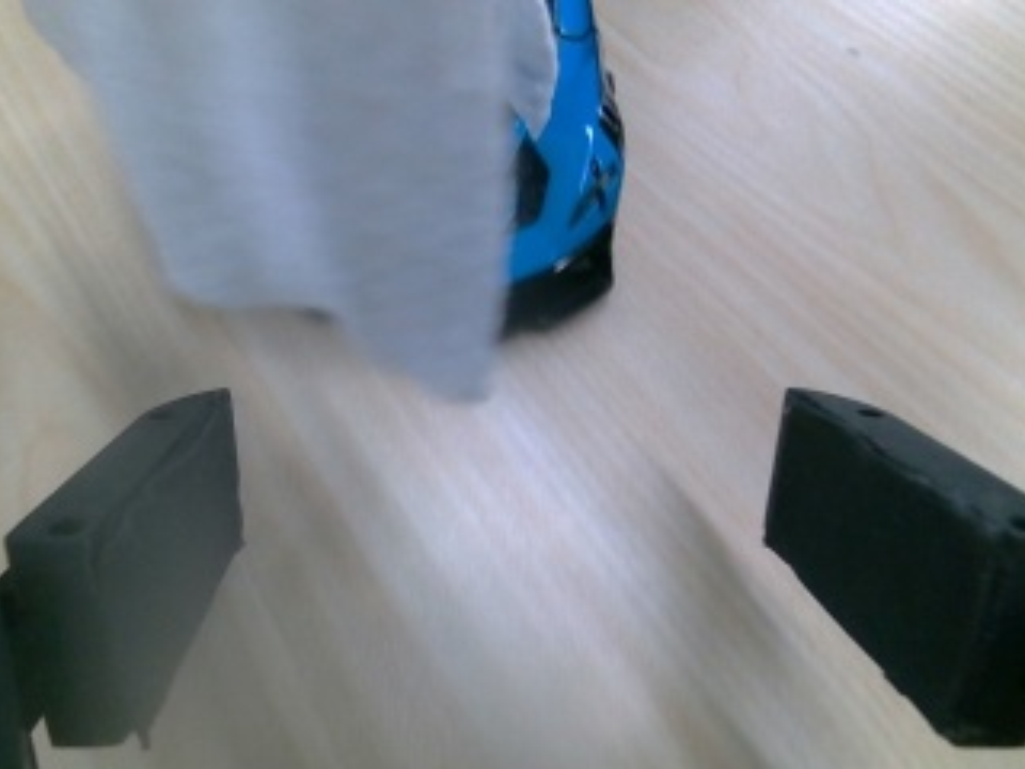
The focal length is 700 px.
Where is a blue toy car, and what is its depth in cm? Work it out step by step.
Position in the image: (571, 165)
Edges: (518, 163), (623, 168)
Size in the image = sqrt((623 - 518)**2 + (168 - 163)**2) = 105 px
True size ~ 1.9 cm
Distance = focal length * true size / size in the image = 700 * 1.9 / 105 = 12.7 cm
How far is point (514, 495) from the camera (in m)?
0.118
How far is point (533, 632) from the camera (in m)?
0.107
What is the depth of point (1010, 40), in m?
0.185
